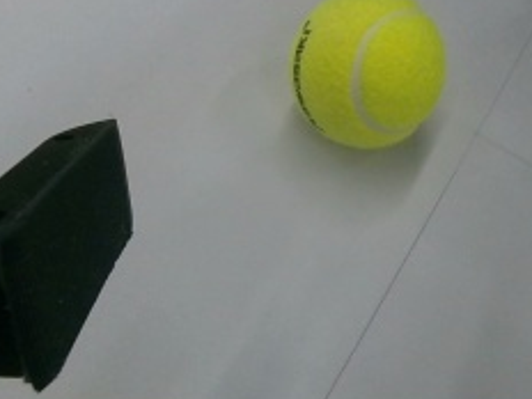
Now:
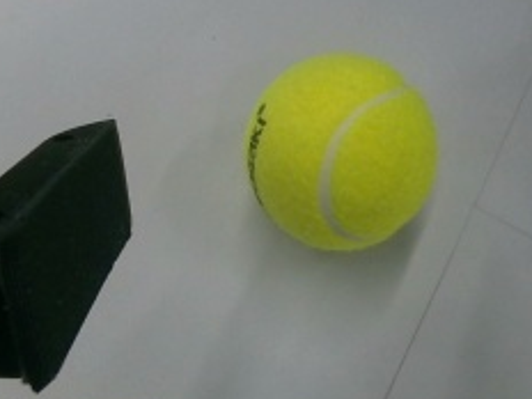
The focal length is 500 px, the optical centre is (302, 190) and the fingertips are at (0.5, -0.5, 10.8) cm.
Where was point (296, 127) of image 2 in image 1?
[336, 30]
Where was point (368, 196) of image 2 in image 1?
[390, 84]
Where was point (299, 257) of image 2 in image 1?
[328, 162]
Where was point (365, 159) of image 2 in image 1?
[389, 54]
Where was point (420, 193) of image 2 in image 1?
[432, 92]
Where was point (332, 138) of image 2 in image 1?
[364, 37]
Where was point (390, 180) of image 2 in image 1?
[408, 73]
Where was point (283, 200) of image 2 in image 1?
[322, 89]
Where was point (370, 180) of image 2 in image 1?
[392, 71]
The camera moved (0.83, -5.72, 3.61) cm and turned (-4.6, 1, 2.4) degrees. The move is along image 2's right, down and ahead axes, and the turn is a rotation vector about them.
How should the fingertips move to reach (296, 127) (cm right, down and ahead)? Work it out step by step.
Same point in image 1: (336, 30)
Lens distortion: small
With the camera's turn undone = (336, 30) rotated by (4.6, -1, -2.4) degrees = (320, -16)
Parallax in y = -16 - 127 = -143 px
Pixels from centre = -16 - 190 = -206 px
Depth = (focal length * move down - pixels from centre * move ahead) / parallax = (500 * (-5.72) - (-206) * 3.61) / (-143) = (-2860 - (-743.66)) / (-143) = -2116.34 / (-143) = 14.8 cm
Right of the camera = (x - centre x) * depth / focal length = (296 - 302) * 14.8 / 500 = -0.2 cm
Down from the camera = (y - centre y) * depth / focal length = (127 - 190) * 14.8 / 500 = -1.9 cm
Offset = (right, down, depth) - fingertips = (-0.2, -1.9, 14.8) - (0.5, -0.5, 10.8) = (-0.7, -1.4, 4.0) cm
Between the fingers? no
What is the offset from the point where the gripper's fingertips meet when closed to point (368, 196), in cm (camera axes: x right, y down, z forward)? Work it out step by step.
Same point in image 1: (390, 84)
Lens distortion: small
With the camera's turn undone = (390, 84) rotated by (4.6, -1, -2.4) degrees = (377, 38)
Parallax in y = 38 - 196 = -158 px
Pixels from centre = 38 - 190 = -152 px
Depth = (focal length * move down - pixels from centre * move ahead) / parallax = (500 * (-5.72) - (-152) * 3.61) / (-158) = (-2860 - (-548.72)) / (-158) = -2311.28 / (-158) = 14.6 cm
Right of the camera = (x - centre x) * depth / focal length = (368 - 302) * 14.6 / 500 = 1.9 cm
Down from the camera = (y - centre y) * depth / focal length = (196 - 190) * 14.6 / 500 = 0.2 cm
Offset = (right, down, depth) - fingertips = (1.9, 0.2, 14.6) - (0.5, -0.5, 10.8) = (1.4, 0.7, 3.8) cm
Between the fingers? no
